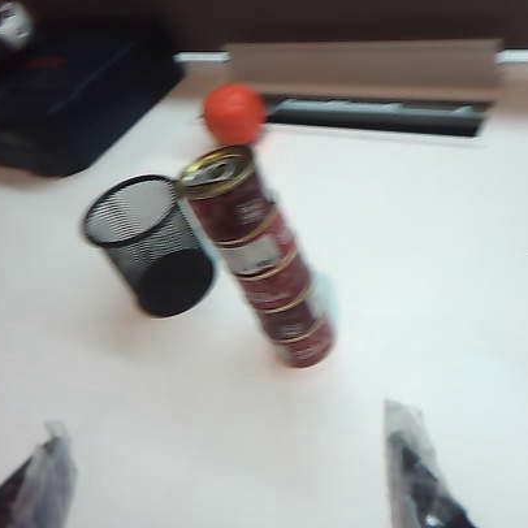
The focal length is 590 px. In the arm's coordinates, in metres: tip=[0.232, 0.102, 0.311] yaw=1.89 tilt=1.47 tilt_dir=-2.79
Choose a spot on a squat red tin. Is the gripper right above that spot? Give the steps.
Squat red tin: pixel (221, 186)
Where the gripper would land: below the image
Error right in the image ~ -0.062 m
Error up in the image ~ 0.231 m
Image right, in the arm's axes = (cos(yaw), sin(yaw)) = (cos(1.89), sin(1.89)) = (-0.314, 0.949)
Image up, in the arm's axes = (-sin(yaw), cos(yaw)) = (-0.949, -0.314)
Move = error right * image right + error up * image up = -0.062 * (-0.314, 0.949) + 0.231 * (-0.949, -0.314) = (-0.200, -0.131) m
Goal = tip + move = (0.232, 0.102) + (-0.200, -0.131) = (0.032, -0.029) m
Distance to move = sqrt((-0.200)**2 + (-0.131)**2) = 0.239 m
Lined up (within 0.02 m)? 0.239 >= 0.02, so no
